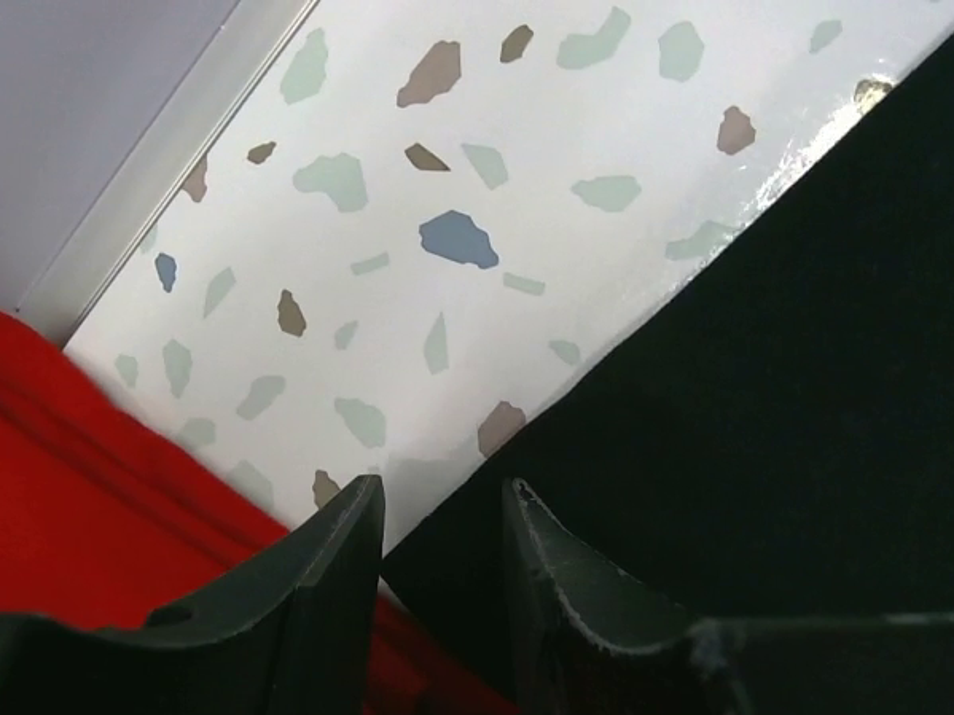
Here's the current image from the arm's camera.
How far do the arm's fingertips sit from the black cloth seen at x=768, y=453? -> 7.6 cm.
